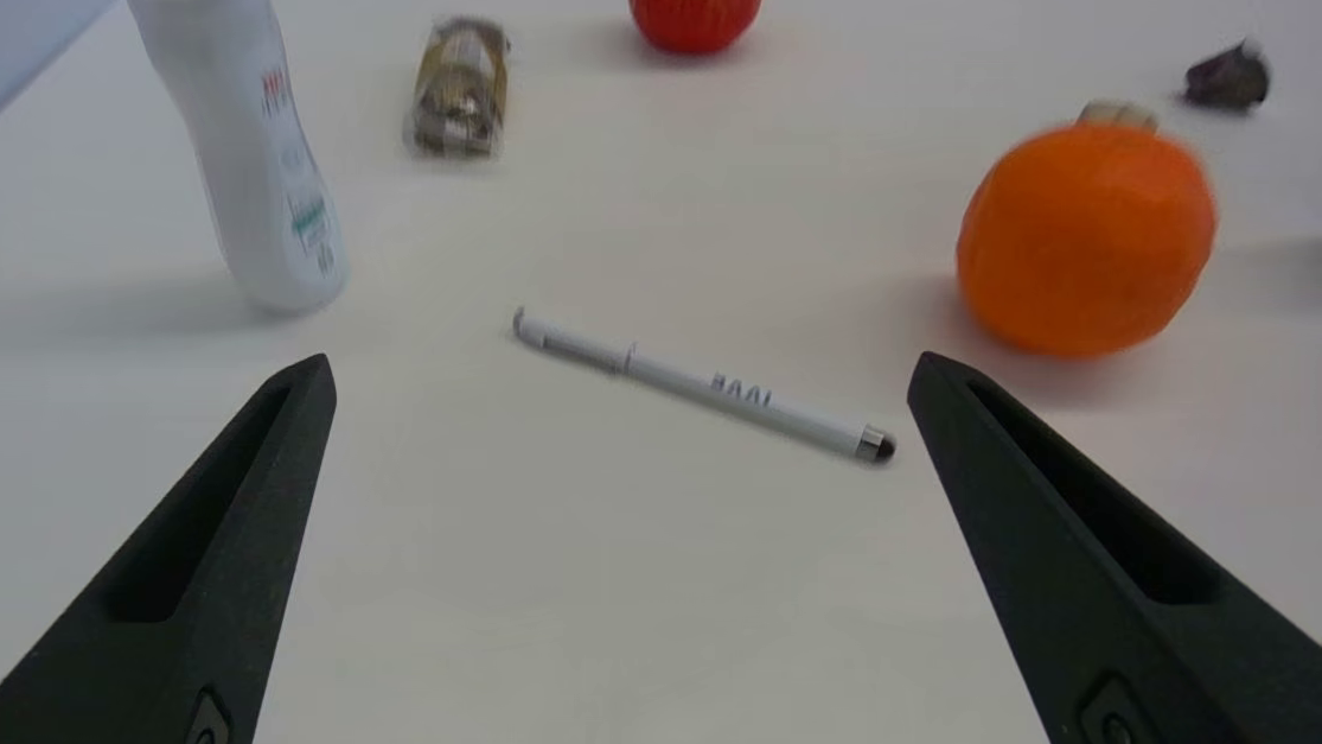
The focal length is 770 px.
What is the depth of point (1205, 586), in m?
0.075
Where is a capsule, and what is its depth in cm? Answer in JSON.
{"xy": [1226, 77], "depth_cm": 38.2}
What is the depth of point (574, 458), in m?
0.245
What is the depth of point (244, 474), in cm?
9.3
